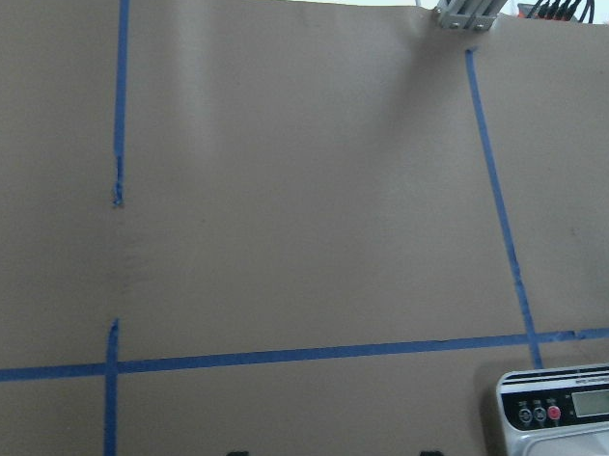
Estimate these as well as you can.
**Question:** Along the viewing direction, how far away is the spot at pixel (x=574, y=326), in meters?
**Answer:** The spot at pixel (x=574, y=326) lies at roughly 0.463 m from the camera.

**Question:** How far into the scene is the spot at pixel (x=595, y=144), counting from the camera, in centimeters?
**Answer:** The range from the camera to the spot at pixel (x=595, y=144) is 53.9 cm.

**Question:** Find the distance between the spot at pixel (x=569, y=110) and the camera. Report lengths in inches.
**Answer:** Relative to the camera, the spot at pixel (x=569, y=110) sits at a depth of 21.6 in.

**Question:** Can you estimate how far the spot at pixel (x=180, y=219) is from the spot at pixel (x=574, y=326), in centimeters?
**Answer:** A straight line from the spot at pixel (x=574, y=326) to the spot at pixel (x=180, y=219) would be 41.5 cm long.

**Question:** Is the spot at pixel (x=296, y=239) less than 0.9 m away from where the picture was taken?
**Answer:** Yep

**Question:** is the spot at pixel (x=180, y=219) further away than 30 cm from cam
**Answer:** Yep

